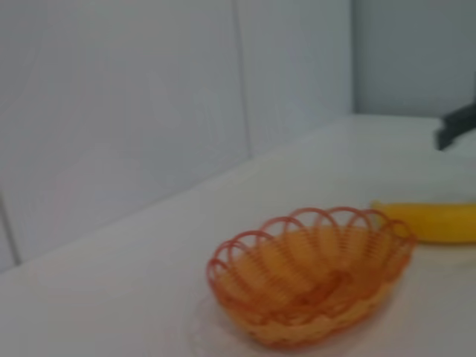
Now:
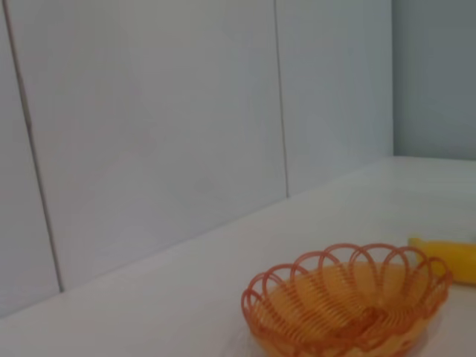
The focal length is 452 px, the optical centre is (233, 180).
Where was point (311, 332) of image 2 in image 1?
[277, 298]
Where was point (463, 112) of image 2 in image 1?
[422, 70]
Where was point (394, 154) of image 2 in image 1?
[353, 111]
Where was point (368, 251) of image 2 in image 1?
[332, 214]
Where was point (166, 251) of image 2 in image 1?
[126, 218]
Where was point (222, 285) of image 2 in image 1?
[186, 253]
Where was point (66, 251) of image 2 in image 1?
[19, 222]
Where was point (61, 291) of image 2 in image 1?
[16, 263]
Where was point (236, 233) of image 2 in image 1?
[199, 197]
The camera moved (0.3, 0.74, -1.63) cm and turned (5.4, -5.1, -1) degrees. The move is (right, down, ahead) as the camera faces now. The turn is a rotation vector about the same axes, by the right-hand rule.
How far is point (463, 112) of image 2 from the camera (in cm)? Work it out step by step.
Same point in image 1: (422, 70)
Lens distortion: small
With the camera's turn undone = (422, 70) rotated by (-5.4, 5.1, 1) degrees = (469, 114)
Disparity in x = 469 − 463 = 6 px, too small to triangulate
Depth ≈ 89.1 cm
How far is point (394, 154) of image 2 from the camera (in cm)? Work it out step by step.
Same point in image 1: (353, 111)
Lens distortion: small
With the camera's turn undone = (353, 111) rotated by (-5.4, 5.1, 1) degrees = (397, 155)
Disparity in x = 397 − 394 = 3 px, too small to triangulate
Depth ≈ 100.7 cm
